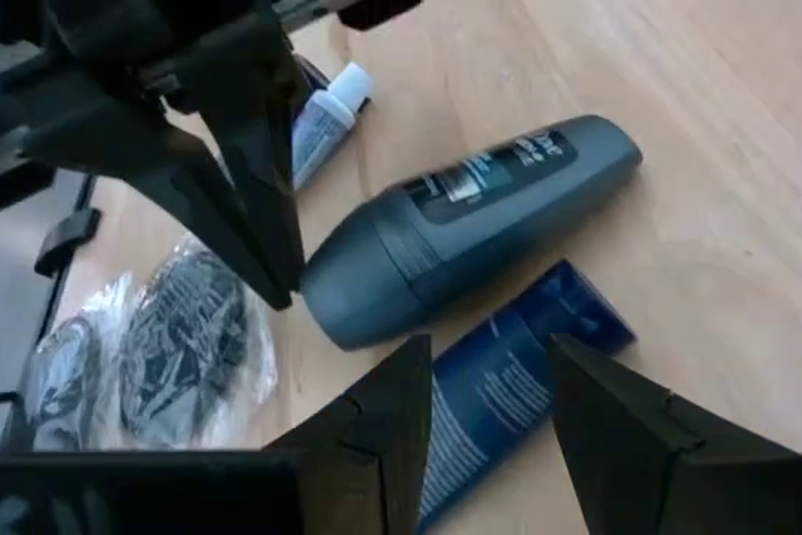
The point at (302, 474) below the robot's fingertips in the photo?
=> Yes.
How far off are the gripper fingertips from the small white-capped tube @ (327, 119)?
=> ~6.4 inches.
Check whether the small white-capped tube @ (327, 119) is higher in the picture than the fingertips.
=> Yes.
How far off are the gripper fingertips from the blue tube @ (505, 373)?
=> ~0.7 inches.
